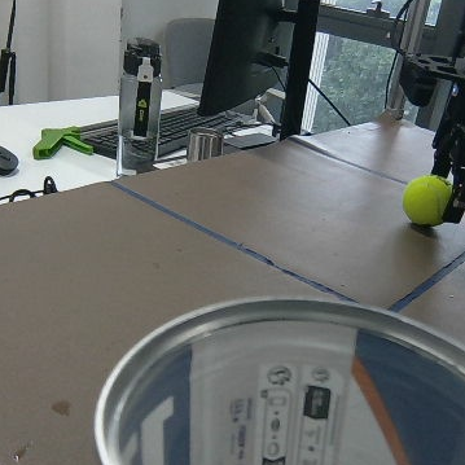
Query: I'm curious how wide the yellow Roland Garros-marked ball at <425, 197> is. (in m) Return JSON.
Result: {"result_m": 0.054}
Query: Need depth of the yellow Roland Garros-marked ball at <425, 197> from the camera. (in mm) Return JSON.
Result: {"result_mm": 748}
